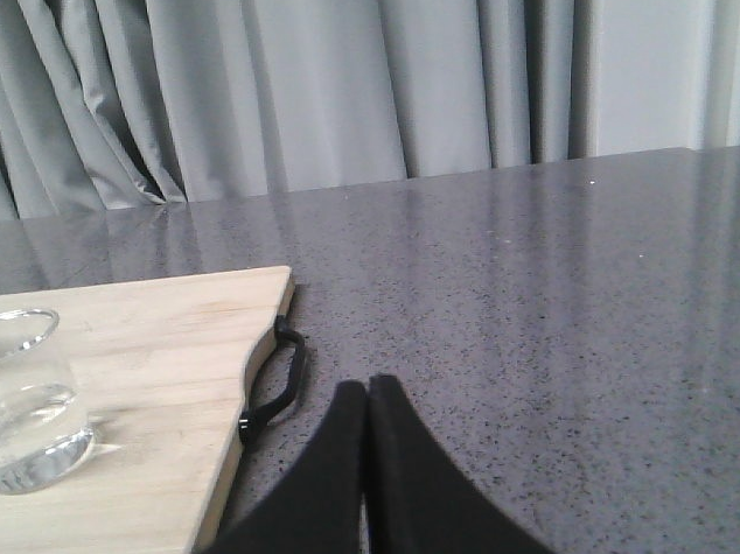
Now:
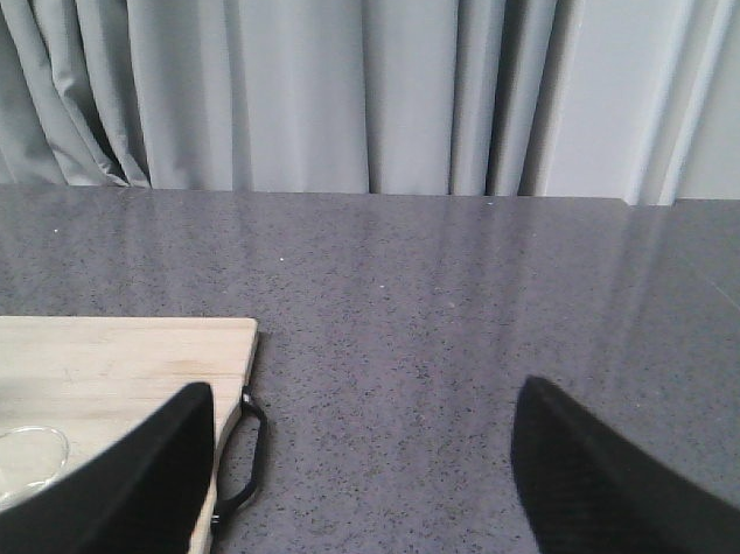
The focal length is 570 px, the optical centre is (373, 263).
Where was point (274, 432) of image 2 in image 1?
[315, 356]
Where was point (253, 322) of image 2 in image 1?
[287, 268]
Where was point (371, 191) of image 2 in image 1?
[410, 176]
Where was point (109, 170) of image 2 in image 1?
[145, 189]
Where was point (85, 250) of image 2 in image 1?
[120, 248]
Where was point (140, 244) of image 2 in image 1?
[174, 238]
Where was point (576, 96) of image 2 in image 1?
[613, 35]
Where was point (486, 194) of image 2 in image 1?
[532, 163]
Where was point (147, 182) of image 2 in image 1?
[183, 197]
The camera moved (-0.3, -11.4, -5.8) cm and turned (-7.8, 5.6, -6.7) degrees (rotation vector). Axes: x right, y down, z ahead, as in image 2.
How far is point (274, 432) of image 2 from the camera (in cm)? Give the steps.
Same point in image 1: (315, 356)
Lens distortion: small
Corrected for the turn = (315, 356) rotated by (7.8, -5.6, 6.7) degrees = (253, 268)
Disparity in y = 268 - 432 = -164 px
Pixels from centre = 268 - 263 = 5 px
Depth = (focal length · move down - pixels from centre · move ahead) / disparity = (570 · (-11.4) - 5 · (-5.8)) / (-164) = (-6498 - (-29)) / (-164) = -6469 / (-164) = 39.4 cm
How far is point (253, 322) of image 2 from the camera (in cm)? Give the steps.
Same point in image 1: (287, 268)
Lens distortion: small
Corrected for the turn = (287, 268) rotated by (7.8, -5.6, 6.7) degrees = (233, 176)
Disparity in y = 176 - 322 = -146 px
Pixels from centre = 176 - 263 = -87 px
Depth = (focal length · move down - pixels from centre · move ahead) / disparity = (570 · (-11.4) - (-87) · (-5.8)) / (-146) = (-6498 - 504.6) / (-146) = -7002.6 / (-146) = 48.0 cm
